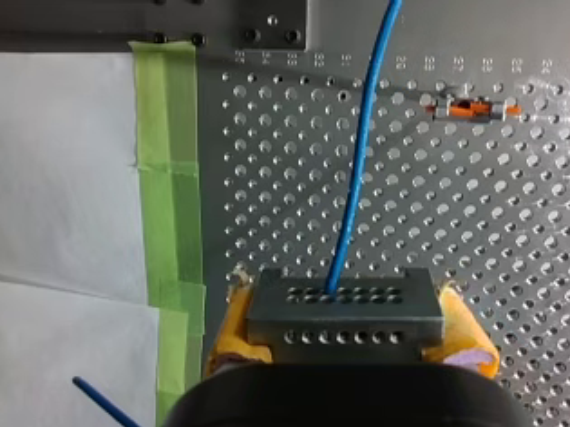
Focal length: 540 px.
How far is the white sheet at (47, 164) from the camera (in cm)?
46.2
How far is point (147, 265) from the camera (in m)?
0.463
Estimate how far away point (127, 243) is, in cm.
46.1
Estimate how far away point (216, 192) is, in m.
0.438
